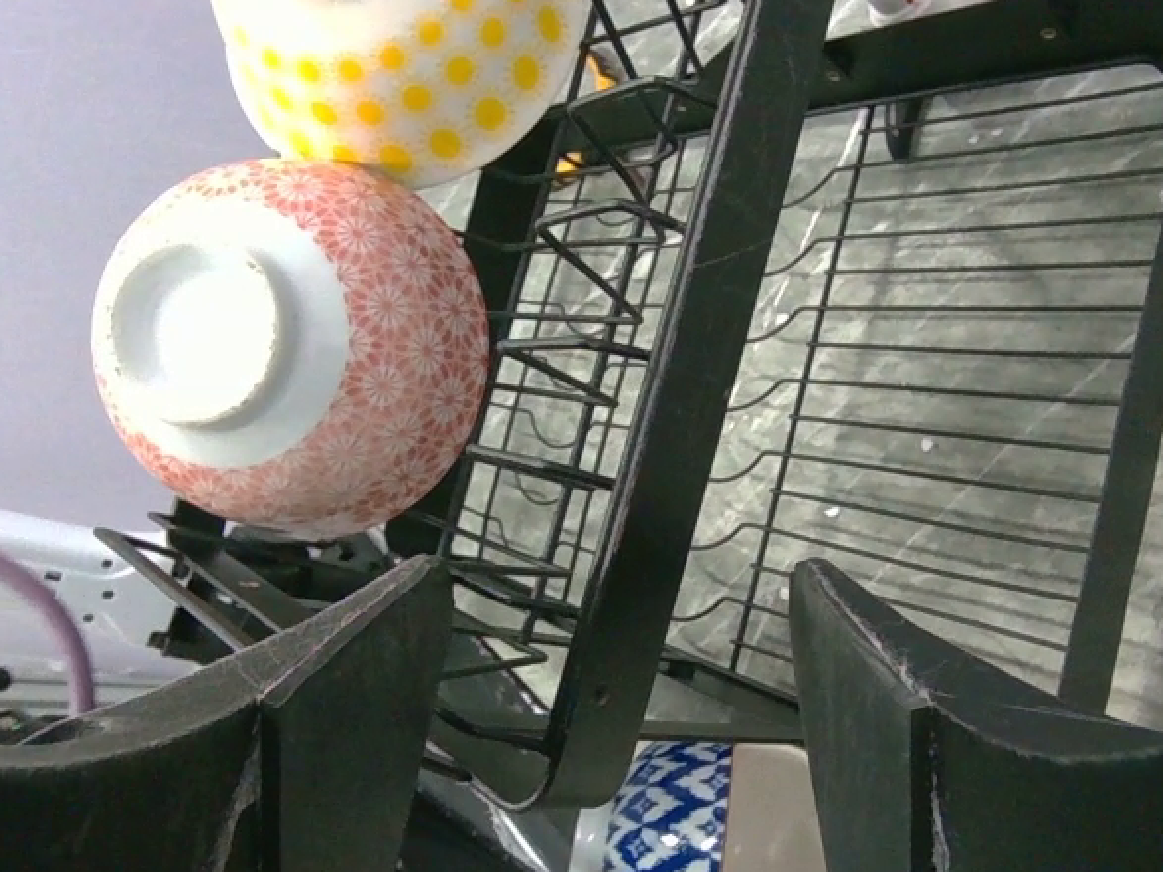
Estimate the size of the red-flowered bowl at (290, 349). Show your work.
Actual span: about 10.2 cm
Edges: (247, 521), (333, 163)
Span in pixels = sqrt((333 - 247)^2 + (521 - 163)^2) = 368 px
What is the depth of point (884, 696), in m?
0.088
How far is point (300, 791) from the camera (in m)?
0.087
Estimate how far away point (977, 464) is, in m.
0.358
